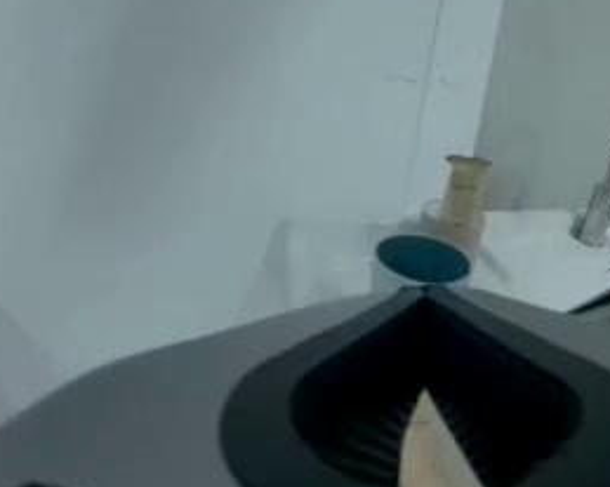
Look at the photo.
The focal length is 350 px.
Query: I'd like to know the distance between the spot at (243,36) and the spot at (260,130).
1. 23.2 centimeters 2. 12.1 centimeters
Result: 2. 12.1 centimeters
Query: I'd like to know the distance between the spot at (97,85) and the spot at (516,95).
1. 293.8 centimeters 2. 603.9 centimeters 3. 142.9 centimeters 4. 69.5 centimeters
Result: 4. 69.5 centimeters
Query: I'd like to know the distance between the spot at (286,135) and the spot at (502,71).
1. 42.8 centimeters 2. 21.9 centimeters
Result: 1. 42.8 centimeters
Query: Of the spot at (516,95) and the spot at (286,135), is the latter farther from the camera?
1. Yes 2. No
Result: 2. No
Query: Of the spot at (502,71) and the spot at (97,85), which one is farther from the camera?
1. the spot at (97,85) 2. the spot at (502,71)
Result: 2. the spot at (502,71)
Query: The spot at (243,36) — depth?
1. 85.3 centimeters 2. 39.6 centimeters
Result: 2. 39.6 centimeters
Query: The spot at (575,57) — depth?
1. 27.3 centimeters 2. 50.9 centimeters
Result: 2. 50.9 centimeters
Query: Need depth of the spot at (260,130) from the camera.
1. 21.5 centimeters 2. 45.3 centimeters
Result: 2. 45.3 centimeters
